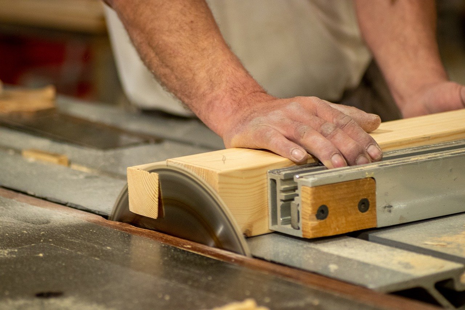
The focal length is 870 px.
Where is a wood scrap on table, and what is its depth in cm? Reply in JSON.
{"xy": [45, 157], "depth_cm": 118.9}
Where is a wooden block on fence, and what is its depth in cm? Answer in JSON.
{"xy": [338, 207], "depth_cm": 83.1}
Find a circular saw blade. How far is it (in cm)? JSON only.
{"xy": [187, 212], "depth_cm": 84.9}
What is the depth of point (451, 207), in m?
0.898
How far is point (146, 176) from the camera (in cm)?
86.2
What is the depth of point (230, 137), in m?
0.935
